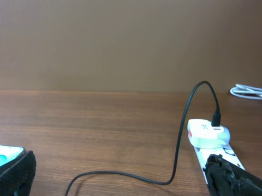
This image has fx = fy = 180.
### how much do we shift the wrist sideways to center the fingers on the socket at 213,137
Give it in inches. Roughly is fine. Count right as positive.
7

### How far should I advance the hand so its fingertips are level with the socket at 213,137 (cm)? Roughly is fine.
19

